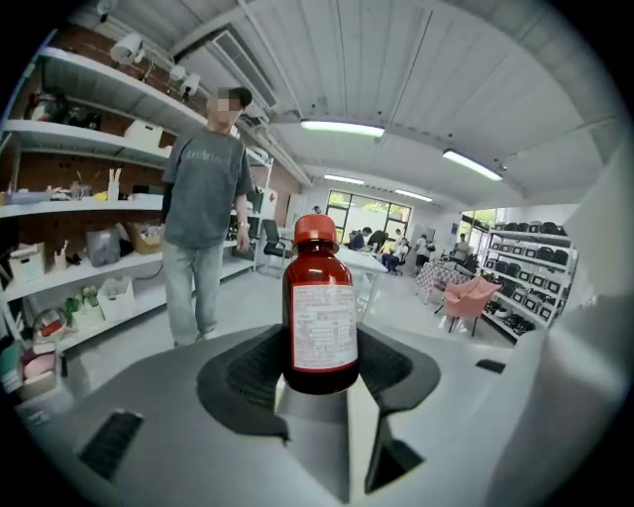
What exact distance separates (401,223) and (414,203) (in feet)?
2.841

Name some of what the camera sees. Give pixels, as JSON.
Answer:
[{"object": "small bottle", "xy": [322, 307]}]

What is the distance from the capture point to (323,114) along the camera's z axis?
1873 mm

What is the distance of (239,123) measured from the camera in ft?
5.856

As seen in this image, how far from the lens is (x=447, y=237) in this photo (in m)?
4.623

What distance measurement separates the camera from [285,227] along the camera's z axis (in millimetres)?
4746

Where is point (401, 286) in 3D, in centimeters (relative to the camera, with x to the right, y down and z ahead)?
(210.9, 83.6, 340.9)

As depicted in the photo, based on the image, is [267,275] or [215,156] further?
[267,275]

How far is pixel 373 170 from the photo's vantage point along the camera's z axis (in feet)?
11.439

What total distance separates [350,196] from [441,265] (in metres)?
3.699

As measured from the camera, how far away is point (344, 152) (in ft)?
9.886

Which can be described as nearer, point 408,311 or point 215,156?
point 215,156

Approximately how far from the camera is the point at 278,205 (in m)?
3.991

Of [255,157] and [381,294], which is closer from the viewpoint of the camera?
[255,157]

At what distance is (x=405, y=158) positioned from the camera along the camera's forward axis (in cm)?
255.6

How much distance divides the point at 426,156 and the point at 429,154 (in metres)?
0.106

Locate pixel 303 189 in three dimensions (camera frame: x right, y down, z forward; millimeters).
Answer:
(-487, -2329, 5229)

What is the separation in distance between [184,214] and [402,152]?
3.405 meters
